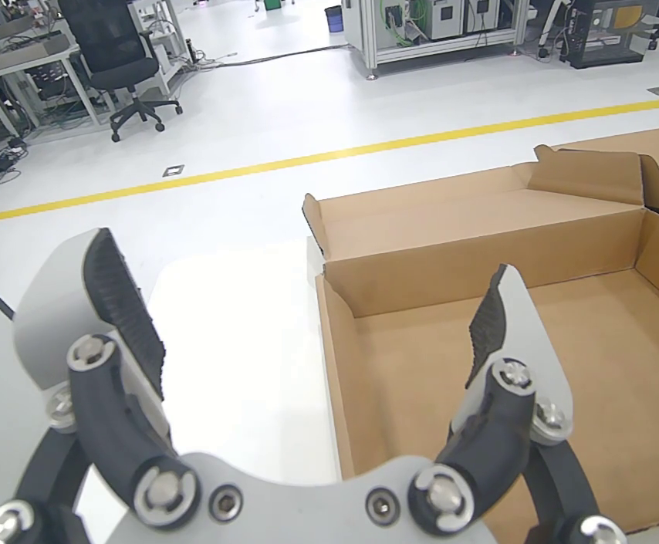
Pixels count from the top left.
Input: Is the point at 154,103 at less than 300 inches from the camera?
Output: Yes
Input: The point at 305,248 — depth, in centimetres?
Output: ~48.8 centimetres
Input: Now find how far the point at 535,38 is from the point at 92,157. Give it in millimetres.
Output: ~3583 millimetres
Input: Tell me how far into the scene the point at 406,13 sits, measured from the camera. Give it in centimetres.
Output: ~267.7 centimetres
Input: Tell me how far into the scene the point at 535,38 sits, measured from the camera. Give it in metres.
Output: ~2.908 metres
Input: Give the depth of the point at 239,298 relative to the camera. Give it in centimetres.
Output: ~43.0 centimetres
